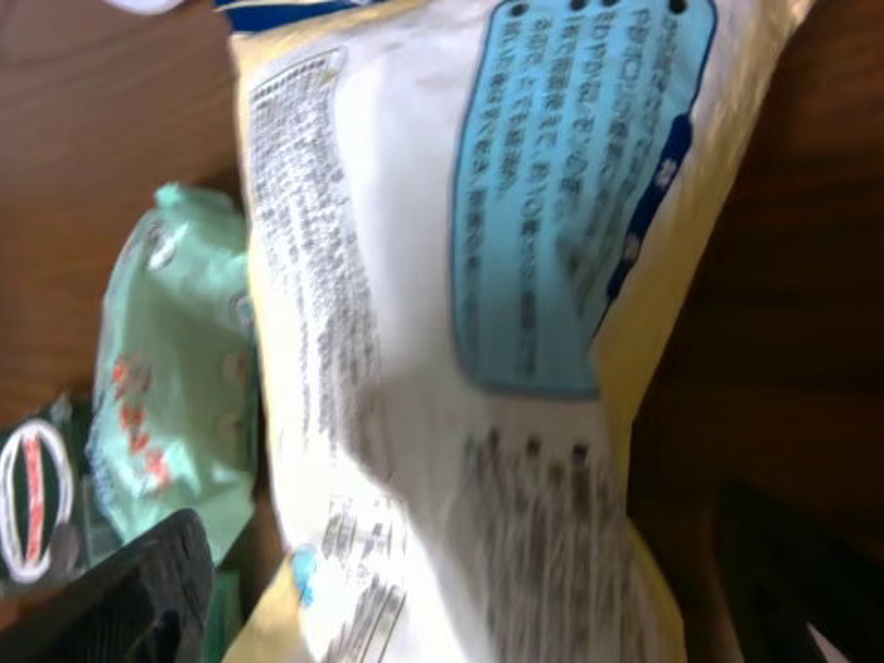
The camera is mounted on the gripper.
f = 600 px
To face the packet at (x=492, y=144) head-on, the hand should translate 1 cm right and 6 cm up.
